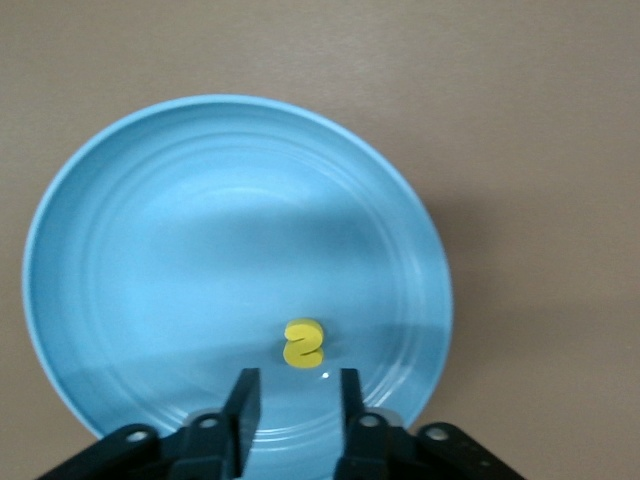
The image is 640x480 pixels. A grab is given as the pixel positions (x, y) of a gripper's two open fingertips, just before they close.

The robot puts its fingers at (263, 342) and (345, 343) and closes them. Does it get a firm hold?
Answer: Yes

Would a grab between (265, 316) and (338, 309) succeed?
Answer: No

